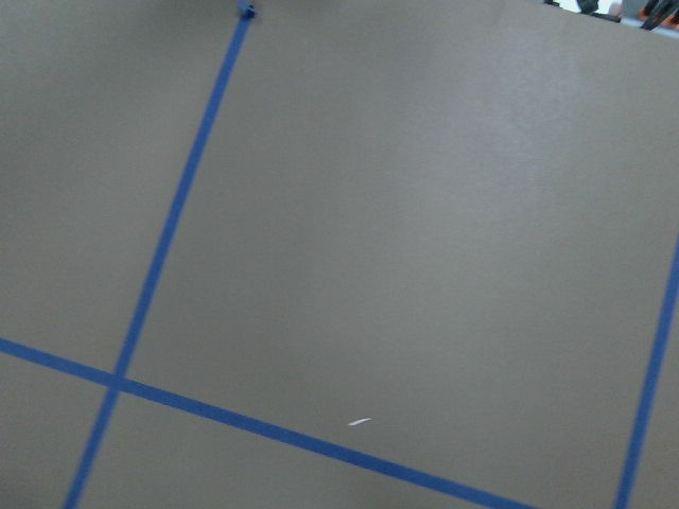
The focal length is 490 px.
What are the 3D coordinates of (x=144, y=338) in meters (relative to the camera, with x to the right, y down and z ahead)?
(-0.153, 0.067, 0.384)

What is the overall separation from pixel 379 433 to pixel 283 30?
0.34 meters

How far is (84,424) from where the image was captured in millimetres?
375

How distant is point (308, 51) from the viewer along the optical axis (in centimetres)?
41.6

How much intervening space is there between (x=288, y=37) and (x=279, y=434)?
32.5 cm

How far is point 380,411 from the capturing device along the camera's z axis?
1.224 feet

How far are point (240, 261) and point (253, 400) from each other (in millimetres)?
108

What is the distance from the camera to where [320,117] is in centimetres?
40.7

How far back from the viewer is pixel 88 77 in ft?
1.36

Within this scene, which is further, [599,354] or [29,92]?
[29,92]

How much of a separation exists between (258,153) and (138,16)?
0.16 meters

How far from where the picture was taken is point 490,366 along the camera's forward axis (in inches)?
14.83

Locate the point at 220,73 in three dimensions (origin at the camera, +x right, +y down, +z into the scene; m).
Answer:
(-0.102, -0.152, 0.415)

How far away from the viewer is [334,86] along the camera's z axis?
41.1 cm

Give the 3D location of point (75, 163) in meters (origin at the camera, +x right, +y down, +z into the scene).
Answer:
(-0.219, -0.074, 0.405)

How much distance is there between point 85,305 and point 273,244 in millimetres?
156

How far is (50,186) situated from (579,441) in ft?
1.52

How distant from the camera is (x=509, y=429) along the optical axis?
37.0cm

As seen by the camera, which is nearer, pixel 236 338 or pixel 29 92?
pixel 236 338

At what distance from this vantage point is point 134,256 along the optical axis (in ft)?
1.29

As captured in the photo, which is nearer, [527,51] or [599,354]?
[599,354]
